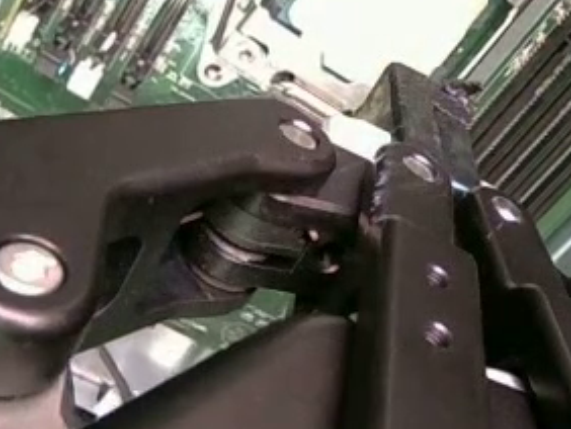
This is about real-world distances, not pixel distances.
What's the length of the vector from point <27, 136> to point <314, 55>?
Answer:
14.4 centimeters.
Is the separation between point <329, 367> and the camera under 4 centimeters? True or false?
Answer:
False.
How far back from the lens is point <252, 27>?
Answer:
21.9 centimeters.
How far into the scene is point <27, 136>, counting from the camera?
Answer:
8.6 centimeters.
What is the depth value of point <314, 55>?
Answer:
22.0 centimeters.
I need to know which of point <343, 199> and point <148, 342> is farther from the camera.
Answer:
Point <148, 342>.
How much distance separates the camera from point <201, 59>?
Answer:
23.1 centimeters.
